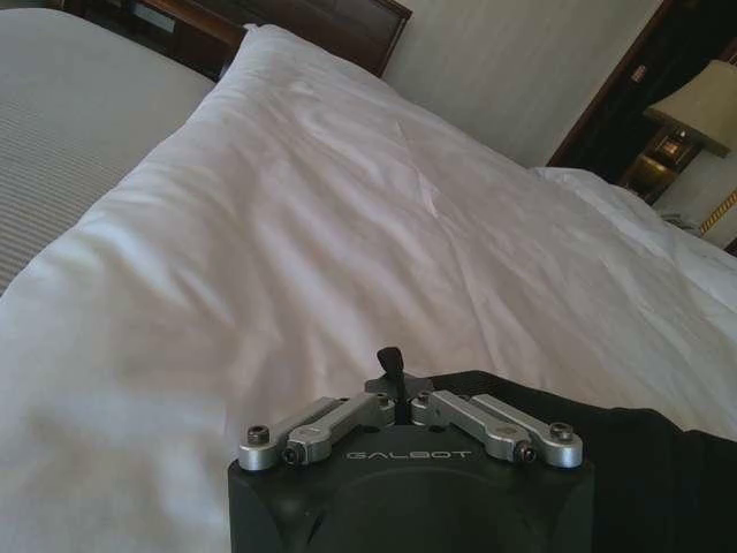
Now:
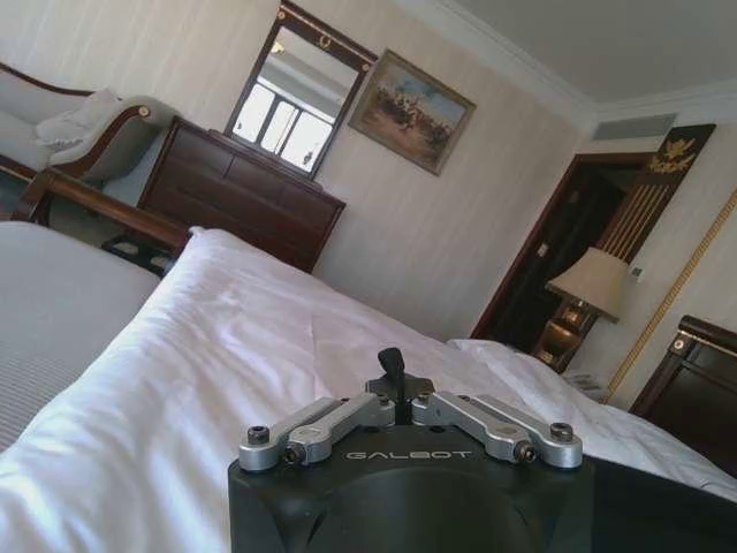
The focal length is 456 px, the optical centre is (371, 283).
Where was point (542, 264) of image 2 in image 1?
[636, 91]
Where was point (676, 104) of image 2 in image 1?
out of view
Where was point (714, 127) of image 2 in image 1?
out of view
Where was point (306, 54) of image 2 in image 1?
out of view
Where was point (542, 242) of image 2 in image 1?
[641, 63]
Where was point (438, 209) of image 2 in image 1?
[518, 20]
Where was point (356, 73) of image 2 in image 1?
out of view
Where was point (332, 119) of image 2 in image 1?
out of view
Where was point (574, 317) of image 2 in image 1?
[672, 149]
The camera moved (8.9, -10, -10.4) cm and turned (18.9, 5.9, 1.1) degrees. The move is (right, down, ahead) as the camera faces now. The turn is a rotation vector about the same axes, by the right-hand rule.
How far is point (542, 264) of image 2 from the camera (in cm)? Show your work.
Match in image 1: (636, 91)
Lens distortion: small
Corrected for the turn = (636, 91) rotated by (-18.9, -5.9, -1.1) degrees = (558, 253)
Disparity in x = 558 - 542 = 16 px
Pixels from centre = 558 - 371 = 187 px
Depth = (focal length * move right - pixels from centre * move ahead) / disparity = (456 * 8.9 - 187 * (-10.4)) / 16 = (4058.4 - (-1944.8)) / 16 = 6003.2 / 16 = 375.2 cm
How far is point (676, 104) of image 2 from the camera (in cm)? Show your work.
Match in image 1: out of view, so can't triangulate
Depth by eye ~ 289.4 cm
